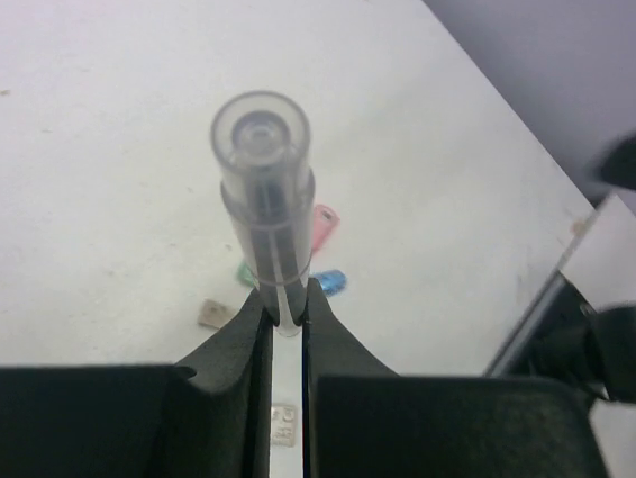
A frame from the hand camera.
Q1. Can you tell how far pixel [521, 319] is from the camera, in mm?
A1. 509mm

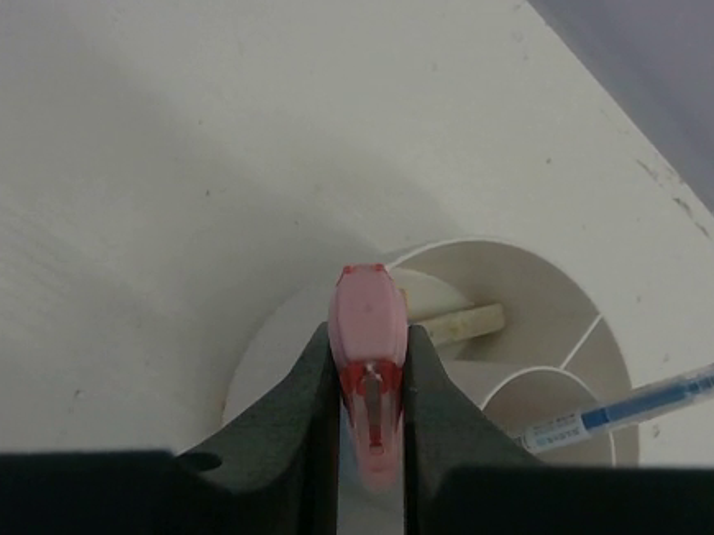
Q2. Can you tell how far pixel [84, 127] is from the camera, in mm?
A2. 255mm

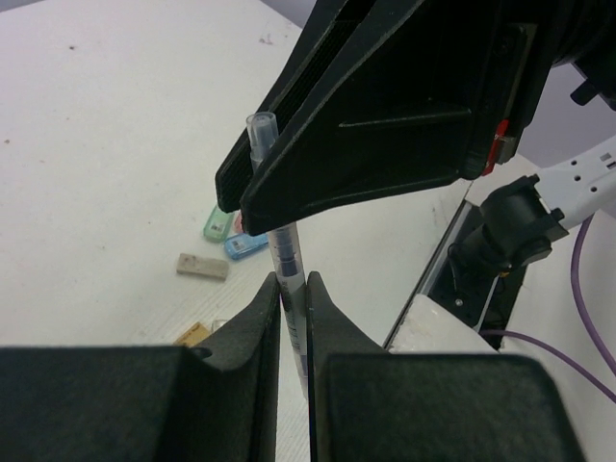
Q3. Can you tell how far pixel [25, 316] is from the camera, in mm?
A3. 347mm

